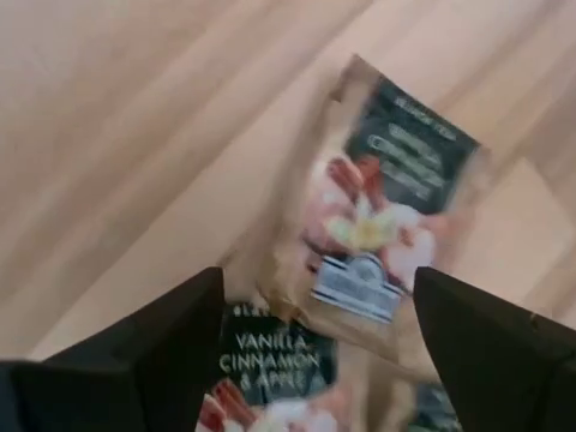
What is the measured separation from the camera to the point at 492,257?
0.14 metres

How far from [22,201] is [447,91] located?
12.5 cm

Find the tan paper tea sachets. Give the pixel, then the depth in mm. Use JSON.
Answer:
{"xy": [379, 216], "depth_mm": 117}

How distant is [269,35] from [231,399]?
10.2 cm

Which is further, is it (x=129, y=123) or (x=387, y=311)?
(x=387, y=311)

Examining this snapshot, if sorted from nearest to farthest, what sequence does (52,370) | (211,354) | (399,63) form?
(52,370) → (211,354) → (399,63)

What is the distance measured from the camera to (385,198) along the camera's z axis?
117mm

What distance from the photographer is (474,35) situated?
124mm

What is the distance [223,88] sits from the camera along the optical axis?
105mm

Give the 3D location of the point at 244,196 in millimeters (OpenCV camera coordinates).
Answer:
(-12, -6, 110)

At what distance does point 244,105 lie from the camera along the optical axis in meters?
0.11

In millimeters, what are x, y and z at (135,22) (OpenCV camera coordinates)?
(-39, -49, 97)

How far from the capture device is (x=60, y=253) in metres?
0.10

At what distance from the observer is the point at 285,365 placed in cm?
11.2

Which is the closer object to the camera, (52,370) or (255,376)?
(52,370)

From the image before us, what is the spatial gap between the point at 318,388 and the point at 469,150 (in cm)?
9.0

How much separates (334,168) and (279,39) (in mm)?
39

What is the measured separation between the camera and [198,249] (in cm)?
10.9
